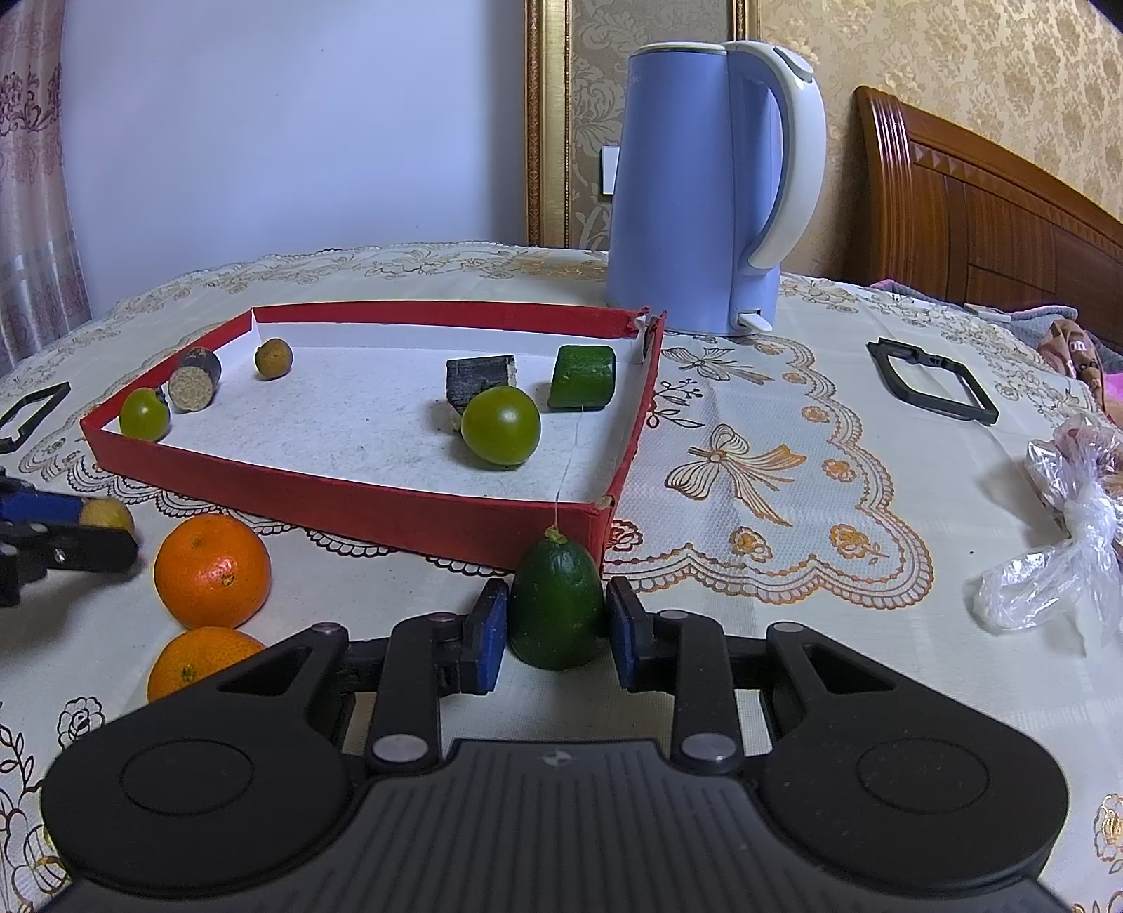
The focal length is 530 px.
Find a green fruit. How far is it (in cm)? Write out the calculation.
Location: (500, 423)
Endpoints: (474, 396), (531, 454)
Apparent size = √((531 - 474)² + (454 - 396)²) = 81 px
Actual size ≈ 3.5 cm
Depth = focal length · actual size / apparent size = 530 · 3.5 / 81 = 22.9 cm
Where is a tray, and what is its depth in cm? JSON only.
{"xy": [349, 445], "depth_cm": 25.4}
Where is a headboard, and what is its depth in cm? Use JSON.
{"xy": [961, 220], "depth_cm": 74.5}
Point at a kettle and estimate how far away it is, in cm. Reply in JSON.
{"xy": [723, 138], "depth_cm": 30.4}
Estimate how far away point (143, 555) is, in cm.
18.3
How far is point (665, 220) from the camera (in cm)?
35.0
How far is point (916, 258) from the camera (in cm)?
78.1
